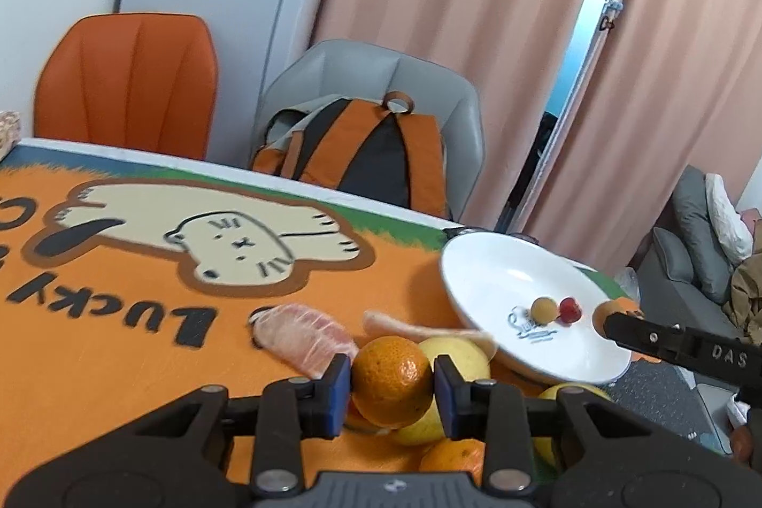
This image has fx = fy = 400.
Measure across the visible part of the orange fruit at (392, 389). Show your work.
Physical size ≈ 3.4 cm
Opposite edges: (392, 336), (392, 428)
Size in pixels = 428 − 336 = 92 px
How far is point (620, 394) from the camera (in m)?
0.33
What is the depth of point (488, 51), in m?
1.30
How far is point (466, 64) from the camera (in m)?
1.34
